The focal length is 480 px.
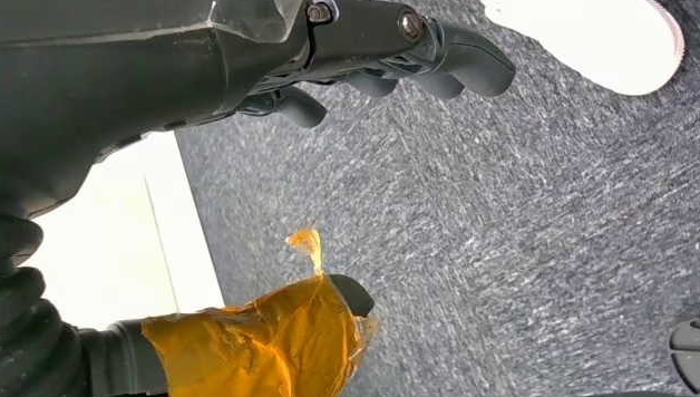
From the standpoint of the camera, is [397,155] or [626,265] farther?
[397,155]

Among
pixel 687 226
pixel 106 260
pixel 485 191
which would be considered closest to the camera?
pixel 687 226

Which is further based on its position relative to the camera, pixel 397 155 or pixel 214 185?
pixel 214 185

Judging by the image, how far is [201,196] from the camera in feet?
4.652

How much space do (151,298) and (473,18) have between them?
3.474ft

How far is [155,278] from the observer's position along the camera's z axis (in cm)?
132.2

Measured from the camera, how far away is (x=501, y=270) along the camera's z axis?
682 mm

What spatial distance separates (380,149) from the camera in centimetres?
85.9

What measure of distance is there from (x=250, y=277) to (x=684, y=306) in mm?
976

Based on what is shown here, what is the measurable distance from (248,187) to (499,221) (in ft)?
2.345

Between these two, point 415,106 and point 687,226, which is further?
point 415,106

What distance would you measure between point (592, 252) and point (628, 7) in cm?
28.3

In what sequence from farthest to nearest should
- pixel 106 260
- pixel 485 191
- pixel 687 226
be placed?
pixel 106 260
pixel 485 191
pixel 687 226

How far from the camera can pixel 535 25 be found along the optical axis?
558 mm

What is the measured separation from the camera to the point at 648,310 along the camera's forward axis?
53.2cm

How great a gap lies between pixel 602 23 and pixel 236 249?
101.9 centimetres

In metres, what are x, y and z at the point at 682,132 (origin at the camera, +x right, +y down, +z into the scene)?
(0.359, -0.072, 0.496)

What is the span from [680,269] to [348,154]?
1.907 feet

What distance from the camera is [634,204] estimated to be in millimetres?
537

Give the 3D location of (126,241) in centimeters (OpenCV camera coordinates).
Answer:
(-59.4, 11.6, 131.2)

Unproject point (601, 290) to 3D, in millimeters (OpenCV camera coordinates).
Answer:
(313, 114, 573)

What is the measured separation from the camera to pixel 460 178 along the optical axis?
72.9 centimetres

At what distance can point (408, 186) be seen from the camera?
2.661ft
